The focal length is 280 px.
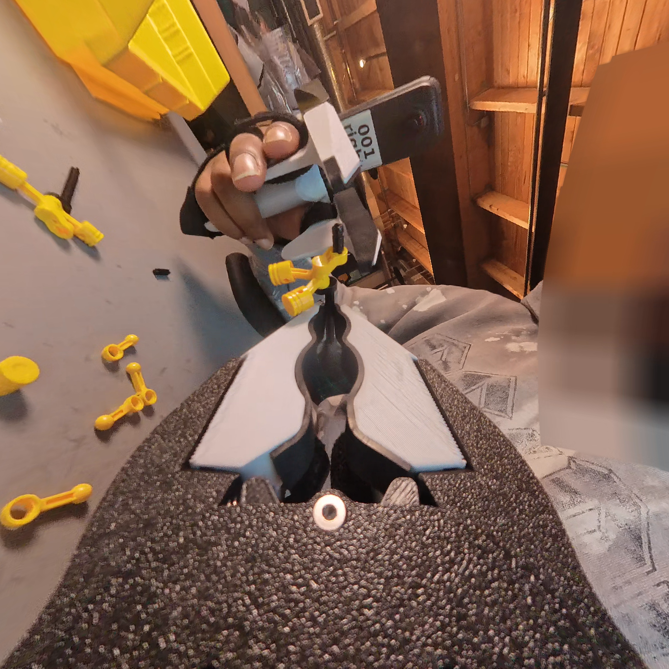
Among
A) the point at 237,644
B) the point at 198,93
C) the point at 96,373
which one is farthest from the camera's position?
the point at 198,93

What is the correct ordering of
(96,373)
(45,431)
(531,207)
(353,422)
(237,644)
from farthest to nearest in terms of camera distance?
(531,207) → (96,373) → (45,431) → (353,422) → (237,644)

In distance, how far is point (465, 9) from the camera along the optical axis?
2831 mm

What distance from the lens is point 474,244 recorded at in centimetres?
460.3

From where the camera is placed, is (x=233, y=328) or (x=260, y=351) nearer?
(x=260, y=351)

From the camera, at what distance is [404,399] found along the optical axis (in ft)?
0.266

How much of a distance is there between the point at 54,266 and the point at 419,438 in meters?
0.172

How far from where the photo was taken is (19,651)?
4.1 centimetres

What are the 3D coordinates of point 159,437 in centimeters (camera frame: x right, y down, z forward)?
(-4.3, 2.6, 7.0)

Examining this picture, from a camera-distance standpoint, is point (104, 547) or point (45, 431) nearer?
point (104, 547)

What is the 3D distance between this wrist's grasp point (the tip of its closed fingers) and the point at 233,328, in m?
0.162

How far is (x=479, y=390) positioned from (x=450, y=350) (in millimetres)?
58

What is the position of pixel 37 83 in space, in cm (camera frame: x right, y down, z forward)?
(-18.9, -16.0, 17.8)

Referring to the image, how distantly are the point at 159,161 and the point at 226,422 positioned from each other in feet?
1.147

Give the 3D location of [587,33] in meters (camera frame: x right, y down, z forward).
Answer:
(1.979, -2.353, 2.198)

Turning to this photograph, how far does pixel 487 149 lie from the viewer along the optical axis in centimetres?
375.6

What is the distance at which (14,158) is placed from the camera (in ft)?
0.449

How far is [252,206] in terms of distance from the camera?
19.7 cm

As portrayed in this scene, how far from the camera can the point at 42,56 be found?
0.642 feet

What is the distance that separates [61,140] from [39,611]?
236 millimetres

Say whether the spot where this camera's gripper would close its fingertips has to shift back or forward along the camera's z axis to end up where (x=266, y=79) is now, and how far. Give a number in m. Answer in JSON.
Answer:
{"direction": "forward", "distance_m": 0.378}

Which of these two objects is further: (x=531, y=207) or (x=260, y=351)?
(x=531, y=207)

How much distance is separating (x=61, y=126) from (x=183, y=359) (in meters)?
0.169

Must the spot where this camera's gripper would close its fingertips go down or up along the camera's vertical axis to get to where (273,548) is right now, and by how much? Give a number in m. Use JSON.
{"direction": "down", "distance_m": 0.050}

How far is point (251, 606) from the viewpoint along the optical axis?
4.1 cm

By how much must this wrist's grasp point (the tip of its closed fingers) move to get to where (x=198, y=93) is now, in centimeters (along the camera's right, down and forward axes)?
(-17.8, -29.9, 21.3)

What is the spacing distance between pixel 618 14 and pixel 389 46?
2066 millimetres
